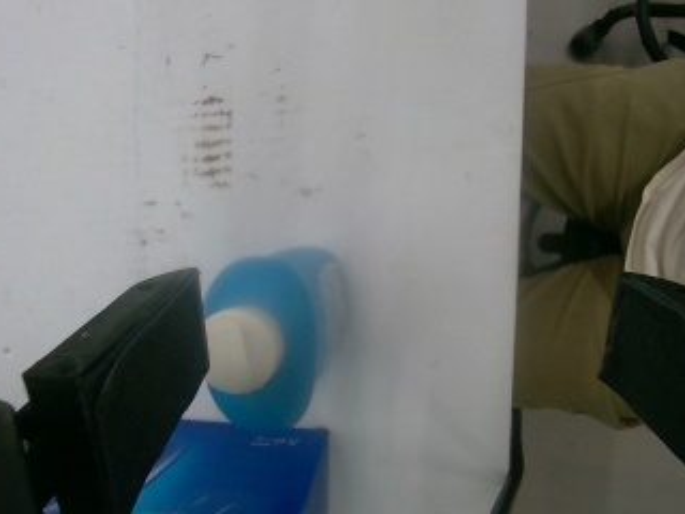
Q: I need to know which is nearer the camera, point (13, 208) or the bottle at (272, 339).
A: the bottle at (272, 339)
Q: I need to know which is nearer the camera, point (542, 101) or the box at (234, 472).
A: the box at (234, 472)
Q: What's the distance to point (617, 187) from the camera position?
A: Roughly 46.9 cm.
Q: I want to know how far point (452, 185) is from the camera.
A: That's 35.2 cm.
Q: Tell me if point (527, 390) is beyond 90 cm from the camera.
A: Nope
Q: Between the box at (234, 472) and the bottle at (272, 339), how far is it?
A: Looks like 17.0 cm.
